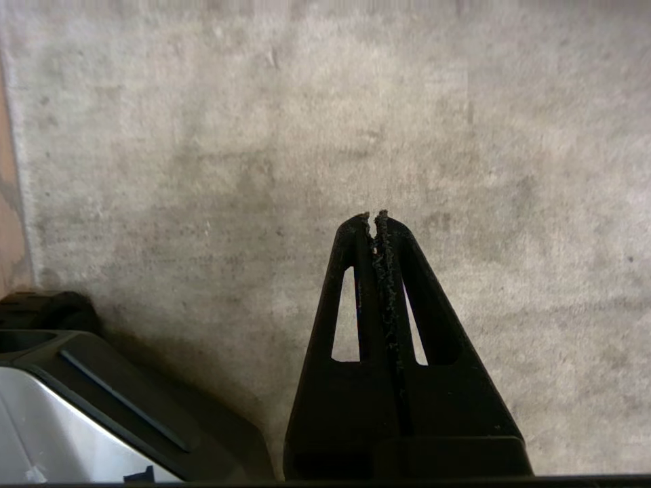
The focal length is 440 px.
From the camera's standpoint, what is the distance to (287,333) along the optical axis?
53.6 cm

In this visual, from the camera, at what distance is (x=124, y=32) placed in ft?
1.643

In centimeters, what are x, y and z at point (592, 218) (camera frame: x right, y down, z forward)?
(31.6, -3.0, 51.6)

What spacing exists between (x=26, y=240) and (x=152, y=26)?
0.294 metres

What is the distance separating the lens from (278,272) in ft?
1.732

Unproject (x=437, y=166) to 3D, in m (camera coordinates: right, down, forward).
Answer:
(0.131, -0.090, 0.511)

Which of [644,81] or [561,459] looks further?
[561,459]

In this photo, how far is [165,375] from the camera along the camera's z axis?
541 millimetres

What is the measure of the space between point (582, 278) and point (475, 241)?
0.138m

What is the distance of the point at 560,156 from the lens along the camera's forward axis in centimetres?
50.8

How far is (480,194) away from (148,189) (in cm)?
38.7

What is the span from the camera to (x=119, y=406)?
1.052 feet

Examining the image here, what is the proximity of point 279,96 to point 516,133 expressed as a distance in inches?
10.83

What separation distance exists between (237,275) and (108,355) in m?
0.196

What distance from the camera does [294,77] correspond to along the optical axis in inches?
19.83

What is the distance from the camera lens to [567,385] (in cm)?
53.7

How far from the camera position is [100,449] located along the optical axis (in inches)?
11.81

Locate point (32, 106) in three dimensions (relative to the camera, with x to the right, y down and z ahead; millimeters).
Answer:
(-335, -158, 511)

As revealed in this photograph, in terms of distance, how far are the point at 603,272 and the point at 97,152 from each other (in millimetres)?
614

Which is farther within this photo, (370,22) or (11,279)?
(11,279)
